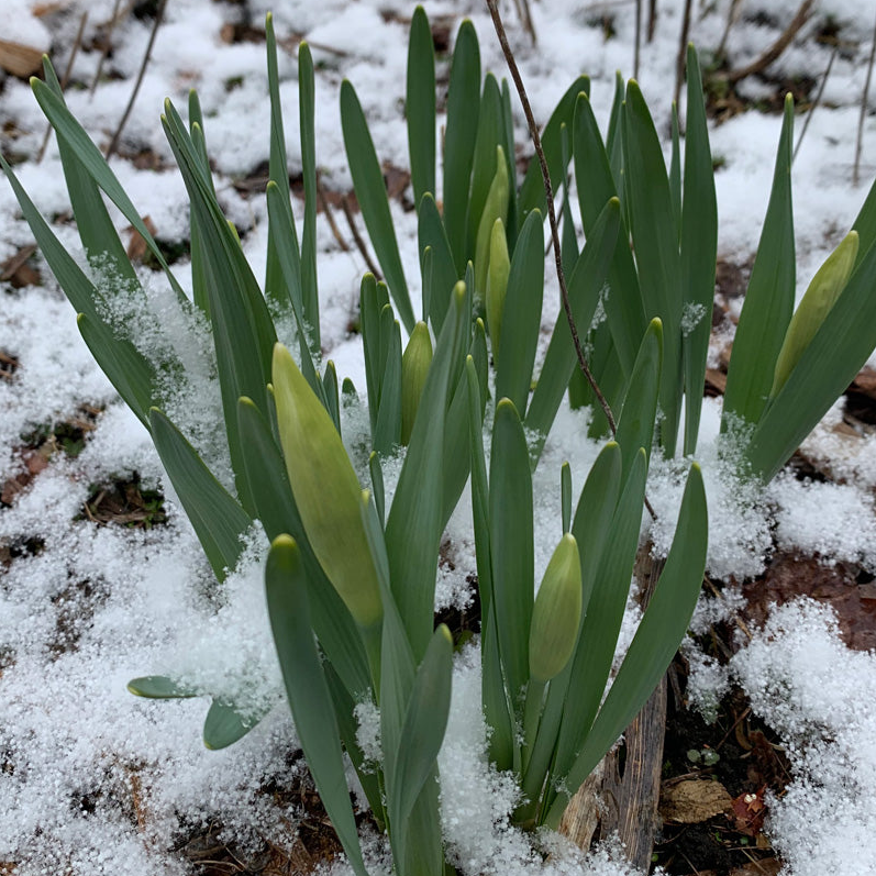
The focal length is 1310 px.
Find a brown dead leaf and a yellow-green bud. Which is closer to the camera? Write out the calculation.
Brown dead leaf: at (838, 594), depth ≈ 45.7 cm
Yellow-green bud: at (325, 490), depth ≈ 28.9 cm
Compare the depths: 28.9 < 45.7
Closer to the camera: yellow-green bud
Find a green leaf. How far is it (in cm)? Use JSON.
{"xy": [312, 707], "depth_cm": 29.8}
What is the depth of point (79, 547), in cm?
47.5
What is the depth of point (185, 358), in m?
0.411
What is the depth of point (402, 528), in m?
0.322
